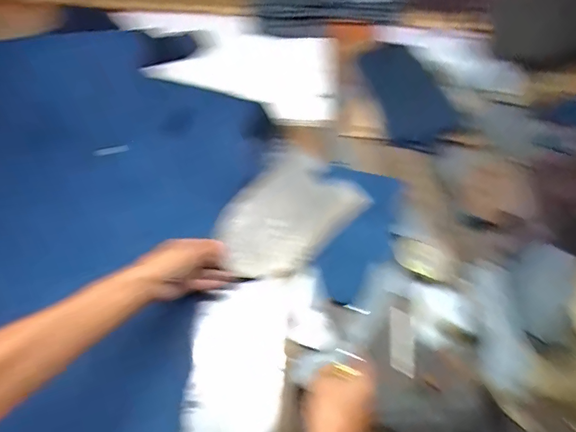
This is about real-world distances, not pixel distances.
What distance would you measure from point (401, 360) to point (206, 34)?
2.484 ft

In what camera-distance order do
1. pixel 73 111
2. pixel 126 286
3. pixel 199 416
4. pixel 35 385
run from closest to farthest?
pixel 35 385, pixel 126 286, pixel 199 416, pixel 73 111

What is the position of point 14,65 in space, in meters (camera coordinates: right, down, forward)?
(-0.513, -0.283, 0.720)

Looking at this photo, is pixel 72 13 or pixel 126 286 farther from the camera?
pixel 72 13

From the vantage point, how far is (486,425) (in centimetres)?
52.4

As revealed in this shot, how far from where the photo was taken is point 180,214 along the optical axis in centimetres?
73.1

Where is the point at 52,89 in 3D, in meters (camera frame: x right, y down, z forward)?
(-0.478, -0.257, 0.780)

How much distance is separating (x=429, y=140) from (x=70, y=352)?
717 mm

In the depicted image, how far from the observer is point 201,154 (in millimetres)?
692

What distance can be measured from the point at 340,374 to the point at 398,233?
28.9cm

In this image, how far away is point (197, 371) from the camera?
0.517 meters

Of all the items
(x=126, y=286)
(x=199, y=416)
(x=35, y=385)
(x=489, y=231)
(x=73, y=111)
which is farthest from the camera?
(x=73, y=111)

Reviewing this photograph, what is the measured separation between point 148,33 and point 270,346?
1.930ft

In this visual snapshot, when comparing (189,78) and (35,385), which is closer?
(35,385)

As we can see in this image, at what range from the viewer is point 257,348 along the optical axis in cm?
55.0

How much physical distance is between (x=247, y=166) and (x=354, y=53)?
0.406 metres

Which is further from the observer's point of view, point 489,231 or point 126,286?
point 489,231

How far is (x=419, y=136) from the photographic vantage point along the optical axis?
0.792m

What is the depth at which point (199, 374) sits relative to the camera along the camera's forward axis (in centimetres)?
51.5

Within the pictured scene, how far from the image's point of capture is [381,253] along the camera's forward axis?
634 mm

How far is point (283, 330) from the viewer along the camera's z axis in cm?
57.1

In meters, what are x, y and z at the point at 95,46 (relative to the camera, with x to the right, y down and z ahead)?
(-0.347, -0.305, 0.693)

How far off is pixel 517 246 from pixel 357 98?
40.6cm
